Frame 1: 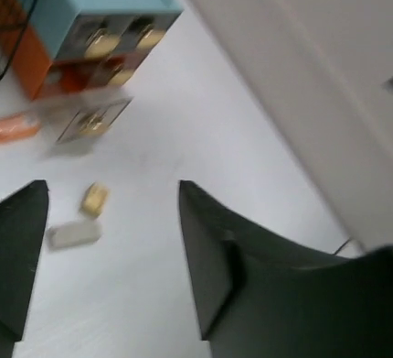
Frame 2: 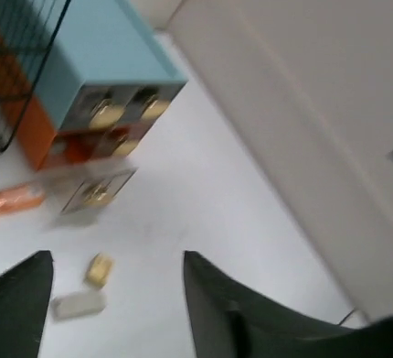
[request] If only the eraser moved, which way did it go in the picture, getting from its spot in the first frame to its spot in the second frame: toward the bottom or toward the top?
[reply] toward the bottom
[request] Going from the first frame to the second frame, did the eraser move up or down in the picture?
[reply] down
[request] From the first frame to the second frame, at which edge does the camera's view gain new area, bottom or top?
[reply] top
